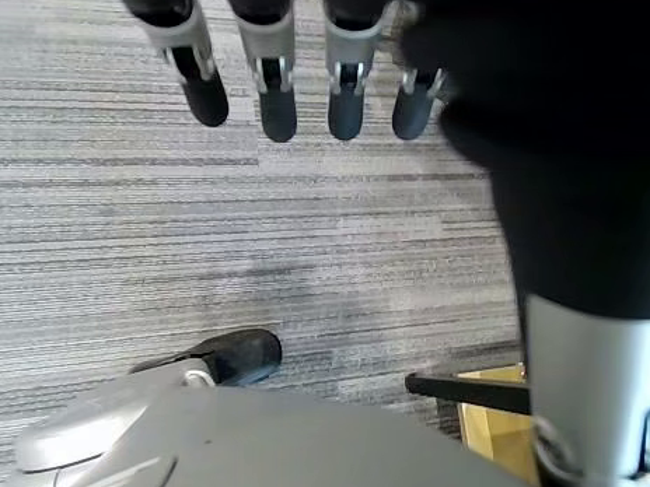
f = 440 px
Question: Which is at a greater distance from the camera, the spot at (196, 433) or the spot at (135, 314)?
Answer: The spot at (135, 314) is the more distant one.

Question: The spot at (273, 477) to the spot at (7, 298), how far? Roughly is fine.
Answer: Roughly 54 centimeters.

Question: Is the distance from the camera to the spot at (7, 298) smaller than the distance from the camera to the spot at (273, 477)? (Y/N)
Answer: N

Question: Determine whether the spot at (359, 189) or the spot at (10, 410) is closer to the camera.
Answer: The spot at (10, 410) is closest.

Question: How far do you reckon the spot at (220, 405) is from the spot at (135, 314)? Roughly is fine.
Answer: Looks like 39 centimeters.

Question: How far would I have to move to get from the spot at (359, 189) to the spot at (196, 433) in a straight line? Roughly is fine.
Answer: That's roughly 50 centimeters.

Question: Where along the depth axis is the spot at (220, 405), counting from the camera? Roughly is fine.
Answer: I'd say 19 centimeters.

